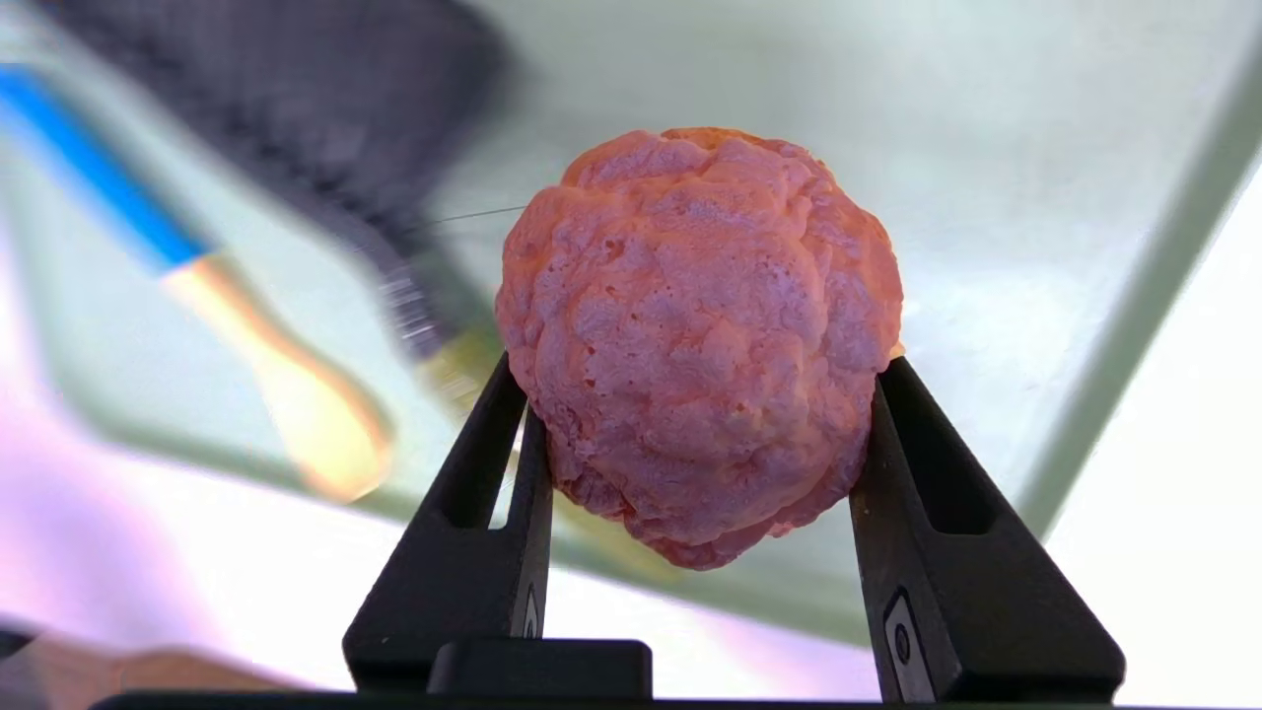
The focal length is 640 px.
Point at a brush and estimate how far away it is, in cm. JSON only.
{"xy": [326, 417], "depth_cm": 25.0}
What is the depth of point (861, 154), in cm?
17.5
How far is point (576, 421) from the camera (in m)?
0.098
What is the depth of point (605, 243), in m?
0.095
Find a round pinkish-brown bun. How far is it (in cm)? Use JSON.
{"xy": [698, 302], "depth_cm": 9.1}
